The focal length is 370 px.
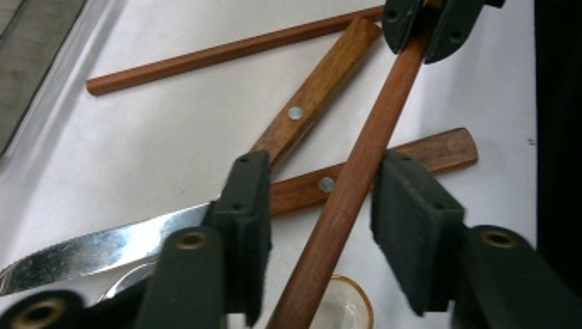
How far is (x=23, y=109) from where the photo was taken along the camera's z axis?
0.608ft

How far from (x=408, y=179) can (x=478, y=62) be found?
0.389 ft

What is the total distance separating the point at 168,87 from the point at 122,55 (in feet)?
0.12

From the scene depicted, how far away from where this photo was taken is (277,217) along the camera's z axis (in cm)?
14.2

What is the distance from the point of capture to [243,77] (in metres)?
0.18

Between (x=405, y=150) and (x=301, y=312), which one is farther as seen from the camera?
(x=405, y=150)

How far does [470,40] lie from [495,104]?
1.43 inches

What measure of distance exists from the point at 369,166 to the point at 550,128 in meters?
0.14

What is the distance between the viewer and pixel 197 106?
18.0 cm

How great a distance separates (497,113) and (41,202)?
8.21 inches

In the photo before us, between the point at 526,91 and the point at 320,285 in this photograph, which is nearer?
the point at 320,285

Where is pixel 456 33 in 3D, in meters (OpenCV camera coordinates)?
(0.040, -0.032, 0.088)

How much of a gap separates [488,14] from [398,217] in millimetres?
148

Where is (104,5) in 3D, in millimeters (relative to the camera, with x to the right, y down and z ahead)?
(-109, -93, 213)

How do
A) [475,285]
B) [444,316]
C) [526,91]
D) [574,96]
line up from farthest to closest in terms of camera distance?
[574,96] → [526,91] → [444,316] → [475,285]

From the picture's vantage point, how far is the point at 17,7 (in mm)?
173

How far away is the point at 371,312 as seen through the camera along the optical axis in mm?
137

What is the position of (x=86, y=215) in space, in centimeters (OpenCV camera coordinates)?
(-9.2, 2.3, 16.6)

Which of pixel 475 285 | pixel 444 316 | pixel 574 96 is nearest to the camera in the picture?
pixel 475 285

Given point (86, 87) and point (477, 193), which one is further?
point (86, 87)

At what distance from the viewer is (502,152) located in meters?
0.15

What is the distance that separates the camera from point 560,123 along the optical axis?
0.18 m

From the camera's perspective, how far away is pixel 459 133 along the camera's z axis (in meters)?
0.15
